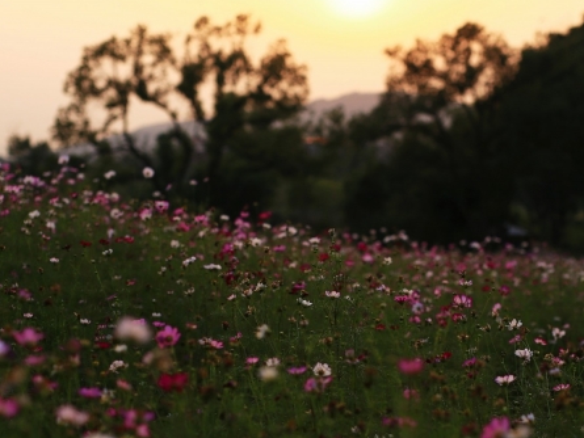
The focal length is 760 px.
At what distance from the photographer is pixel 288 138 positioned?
103 feet

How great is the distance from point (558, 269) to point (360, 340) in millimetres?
7996

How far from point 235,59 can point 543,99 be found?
12400 mm

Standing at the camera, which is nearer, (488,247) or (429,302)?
(429,302)

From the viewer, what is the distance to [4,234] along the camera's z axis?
796 centimetres

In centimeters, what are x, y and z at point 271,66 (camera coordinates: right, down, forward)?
(-84, -625, 3110)

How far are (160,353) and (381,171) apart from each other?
1274 inches

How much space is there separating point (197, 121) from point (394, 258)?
2165 cm

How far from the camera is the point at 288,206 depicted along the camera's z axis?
2178 inches

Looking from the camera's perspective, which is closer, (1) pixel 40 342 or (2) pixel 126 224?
(1) pixel 40 342

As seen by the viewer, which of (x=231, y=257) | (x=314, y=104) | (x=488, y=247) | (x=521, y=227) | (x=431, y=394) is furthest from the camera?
(x=521, y=227)

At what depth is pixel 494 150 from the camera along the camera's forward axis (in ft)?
104

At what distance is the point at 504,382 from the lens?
16.4ft

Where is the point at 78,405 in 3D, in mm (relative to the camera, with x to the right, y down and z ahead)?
(-1369, 1200, 4886)

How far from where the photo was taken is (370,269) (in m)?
9.68

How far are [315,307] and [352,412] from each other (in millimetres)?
1604

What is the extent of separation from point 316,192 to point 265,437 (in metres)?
50.8

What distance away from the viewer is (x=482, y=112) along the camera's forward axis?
30.8m

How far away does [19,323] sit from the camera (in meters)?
6.04

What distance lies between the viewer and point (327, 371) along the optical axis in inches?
172

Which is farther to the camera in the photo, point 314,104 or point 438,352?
point 314,104

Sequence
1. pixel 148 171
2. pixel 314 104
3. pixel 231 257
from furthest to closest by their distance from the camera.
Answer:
pixel 314 104
pixel 148 171
pixel 231 257

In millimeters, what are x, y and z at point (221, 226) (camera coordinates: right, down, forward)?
(-959, 100, 10327)
